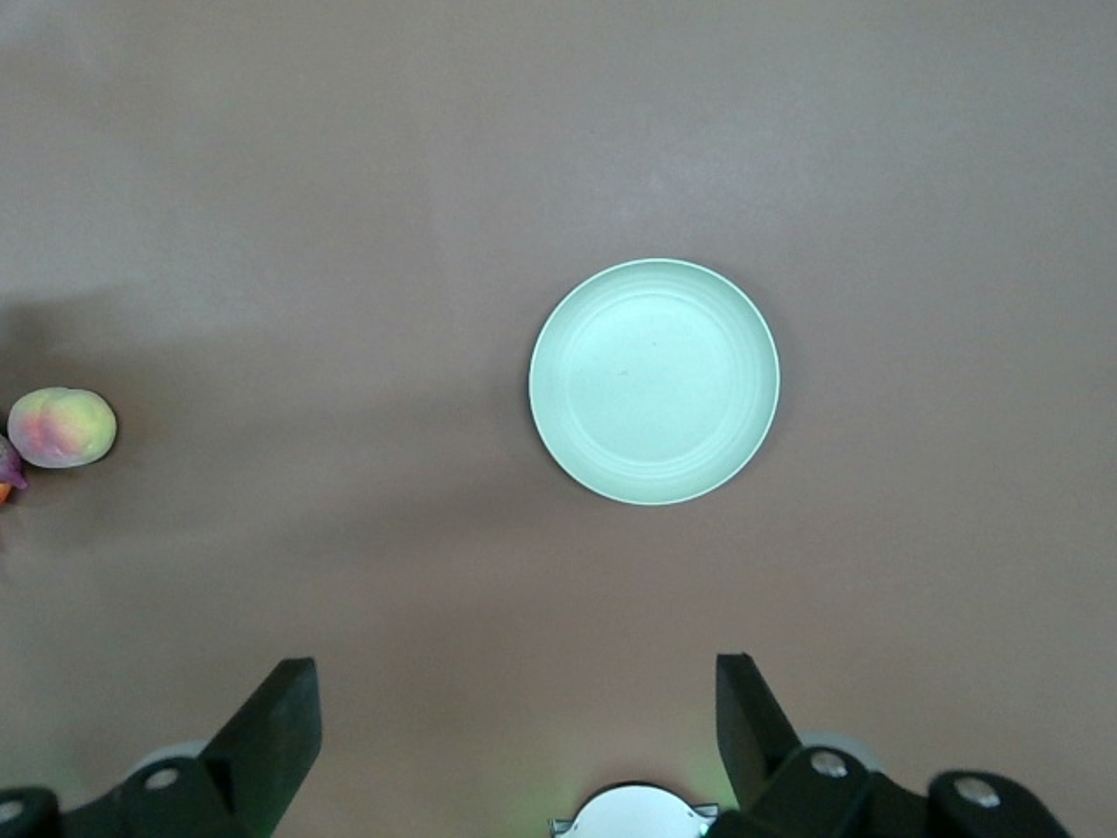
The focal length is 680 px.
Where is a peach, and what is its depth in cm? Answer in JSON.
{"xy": [61, 426], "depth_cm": 60.0}
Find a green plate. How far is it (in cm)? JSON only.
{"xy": [655, 383], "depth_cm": 62.9}
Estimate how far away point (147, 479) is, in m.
0.672
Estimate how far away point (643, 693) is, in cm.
70.2
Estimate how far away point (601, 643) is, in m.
0.691
